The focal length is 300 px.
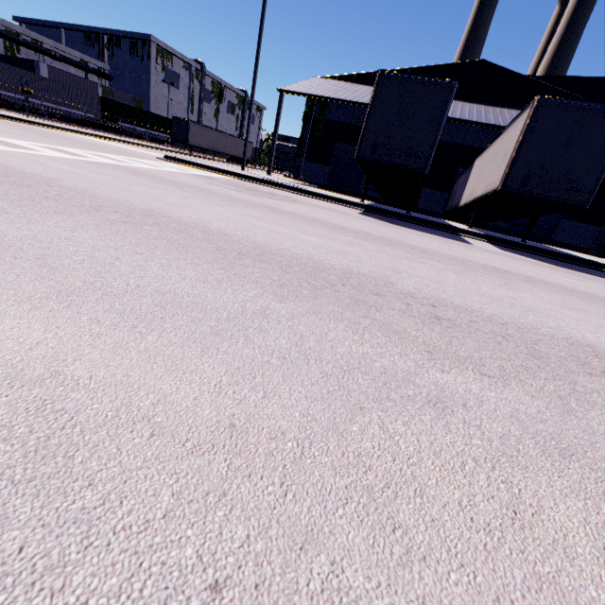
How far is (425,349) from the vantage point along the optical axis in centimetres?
197

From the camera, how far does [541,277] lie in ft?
20.4

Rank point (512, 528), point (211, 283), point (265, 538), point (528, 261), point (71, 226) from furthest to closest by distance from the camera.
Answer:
point (528, 261)
point (71, 226)
point (211, 283)
point (512, 528)
point (265, 538)

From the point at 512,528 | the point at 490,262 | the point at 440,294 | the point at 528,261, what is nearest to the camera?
the point at 512,528

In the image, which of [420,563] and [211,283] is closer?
[420,563]

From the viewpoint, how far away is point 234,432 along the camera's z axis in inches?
41.1

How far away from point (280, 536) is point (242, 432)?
35 centimetres

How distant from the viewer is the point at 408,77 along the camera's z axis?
32.9 feet

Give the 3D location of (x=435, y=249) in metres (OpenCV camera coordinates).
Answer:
(2.94, -1.18, 6.70)

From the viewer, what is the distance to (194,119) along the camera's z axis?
63.6m

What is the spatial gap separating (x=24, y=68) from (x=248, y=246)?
59.6 metres

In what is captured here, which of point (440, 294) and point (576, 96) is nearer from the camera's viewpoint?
point (440, 294)

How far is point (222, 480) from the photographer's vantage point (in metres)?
0.88

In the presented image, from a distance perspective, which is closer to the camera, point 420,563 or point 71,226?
point 420,563

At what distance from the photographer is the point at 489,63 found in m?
20.9

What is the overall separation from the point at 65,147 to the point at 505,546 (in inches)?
532

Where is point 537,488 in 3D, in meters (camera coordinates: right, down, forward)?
(0.86, 0.68, 1.11)

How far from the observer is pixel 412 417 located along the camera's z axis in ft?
4.33

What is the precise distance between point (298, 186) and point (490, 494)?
15860 mm

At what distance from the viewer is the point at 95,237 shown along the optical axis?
8.39 feet

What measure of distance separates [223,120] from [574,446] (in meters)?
85.7

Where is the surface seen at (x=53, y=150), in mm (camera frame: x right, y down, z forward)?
(-6774, -4126, 8227)

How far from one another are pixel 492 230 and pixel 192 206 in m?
25.5
